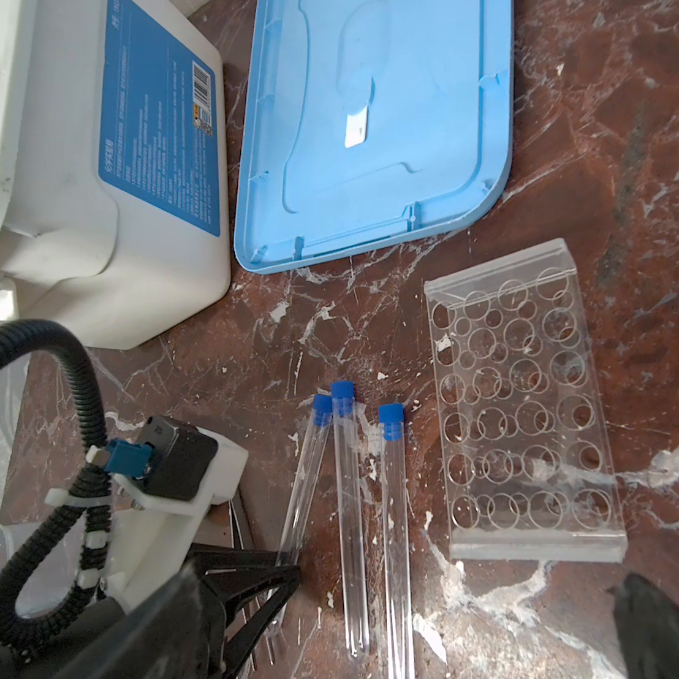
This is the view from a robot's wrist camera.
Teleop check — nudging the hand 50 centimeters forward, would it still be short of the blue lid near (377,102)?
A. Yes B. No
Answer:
B
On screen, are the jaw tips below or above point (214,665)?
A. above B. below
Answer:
A
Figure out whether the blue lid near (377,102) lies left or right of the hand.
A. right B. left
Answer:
B
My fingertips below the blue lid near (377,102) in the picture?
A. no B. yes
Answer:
B
